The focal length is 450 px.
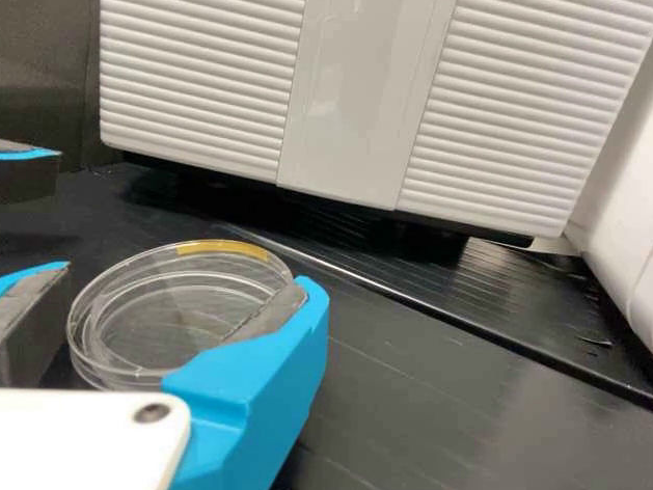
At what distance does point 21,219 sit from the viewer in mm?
223

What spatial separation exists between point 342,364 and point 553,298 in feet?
0.494

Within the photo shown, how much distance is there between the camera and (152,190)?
0.276 metres

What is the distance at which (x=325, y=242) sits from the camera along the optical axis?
0.265 metres

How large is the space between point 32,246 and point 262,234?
0.109 meters

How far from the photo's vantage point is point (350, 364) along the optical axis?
18.3 cm

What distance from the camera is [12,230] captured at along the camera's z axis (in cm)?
21.4

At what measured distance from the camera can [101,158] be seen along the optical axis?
12.17 inches

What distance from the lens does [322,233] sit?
0.274 m

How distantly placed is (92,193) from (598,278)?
0.311m

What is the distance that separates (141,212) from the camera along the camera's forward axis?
0.826 ft

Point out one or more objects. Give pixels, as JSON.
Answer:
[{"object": "petri dish", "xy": [160, 319]}]

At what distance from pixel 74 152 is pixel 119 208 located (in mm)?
95

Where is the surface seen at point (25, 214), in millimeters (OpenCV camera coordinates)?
(-150, -15, 227)

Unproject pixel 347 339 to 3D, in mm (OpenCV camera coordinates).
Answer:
(9, 41, 195)
